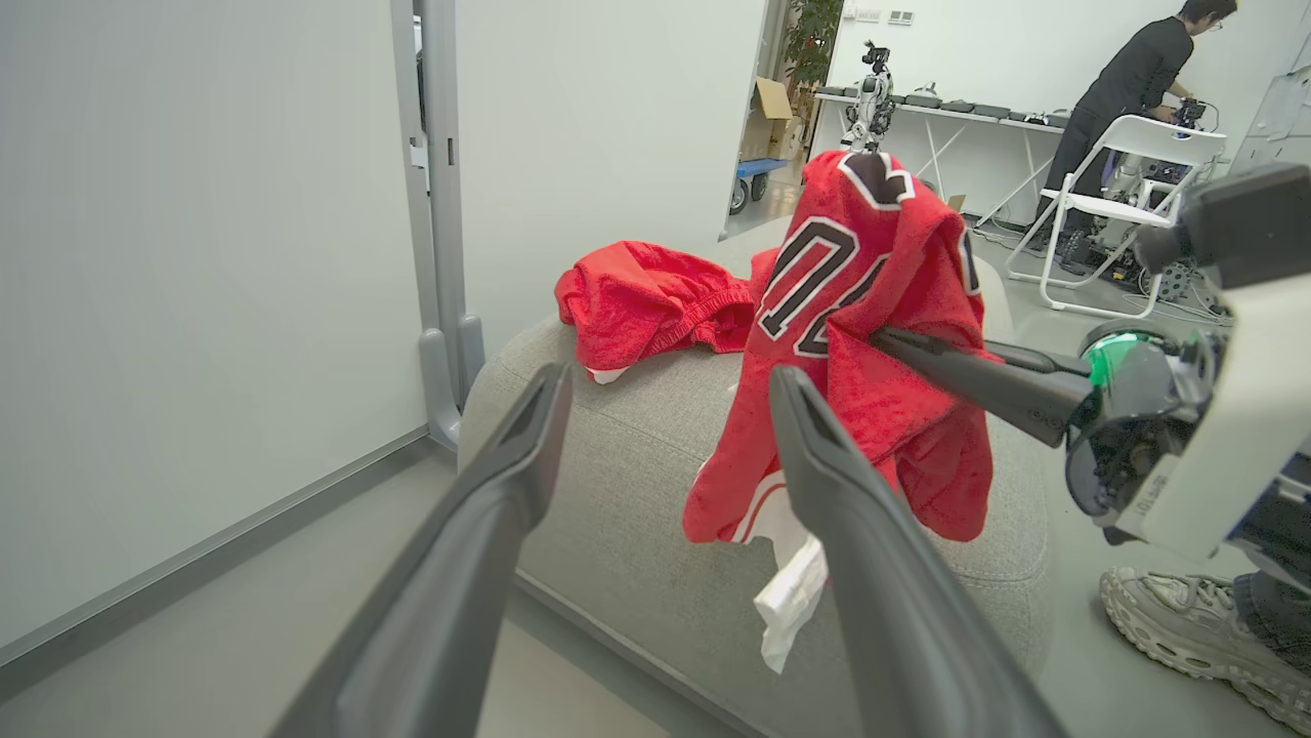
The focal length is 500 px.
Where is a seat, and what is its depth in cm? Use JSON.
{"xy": [1140, 136], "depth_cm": 165.5}
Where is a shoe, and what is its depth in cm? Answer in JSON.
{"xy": [1172, 611], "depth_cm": 62.3}
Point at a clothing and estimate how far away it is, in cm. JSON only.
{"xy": [652, 300], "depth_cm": 42.0}
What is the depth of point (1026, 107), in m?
3.009
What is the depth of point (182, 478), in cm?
50.5
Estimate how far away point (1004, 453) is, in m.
0.417
